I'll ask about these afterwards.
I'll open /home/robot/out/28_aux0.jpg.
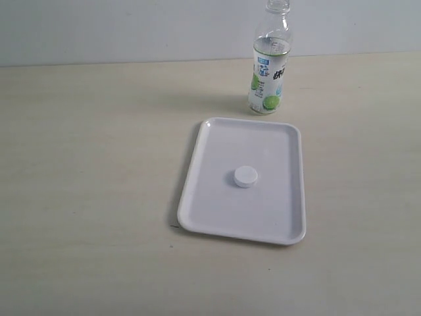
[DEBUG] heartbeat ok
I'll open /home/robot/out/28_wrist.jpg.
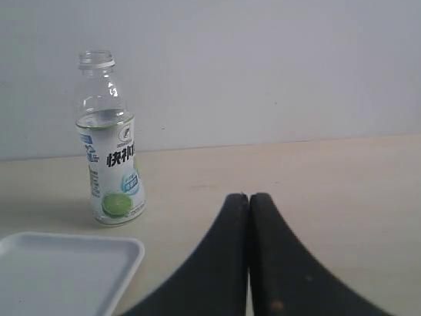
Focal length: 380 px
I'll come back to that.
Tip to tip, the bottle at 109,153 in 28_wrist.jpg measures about 229 mm.
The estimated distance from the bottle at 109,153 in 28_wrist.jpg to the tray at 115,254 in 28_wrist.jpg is 122 mm.
